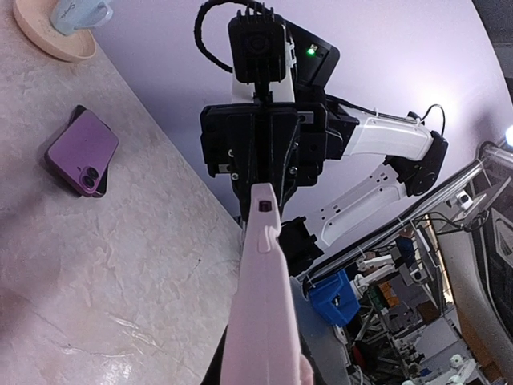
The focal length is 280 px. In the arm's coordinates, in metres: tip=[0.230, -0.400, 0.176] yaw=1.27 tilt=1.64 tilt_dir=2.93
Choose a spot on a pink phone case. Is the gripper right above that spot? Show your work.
Pink phone case: at (81, 154)
Going straight down, the gripper lands: below the image
Error right in the image ~ -0.144 m
Error up in the image ~ 0.205 m
Image right, in the arm's axes = (cos(yaw), sin(yaw)) = (cos(1.27), sin(1.27)) = (0.296, 0.955)
Image up, in the arm's axes = (-sin(yaw), cos(yaw)) = (-0.955, 0.296)
Move = error right * image right + error up * image up = -0.144 * (0.296, 0.955) + 0.205 * (-0.955, 0.296) = (-0.238, -0.077) m
Target = tip + move = (0.230, -0.400) + (-0.238, -0.077) = (-0.008, -0.477) m
Distance to move = sqrt((-0.238)**2 + (-0.077)**2) = 0.250 m
Lined up (within 0.02 m)? 0.250 >= 0.02, so no
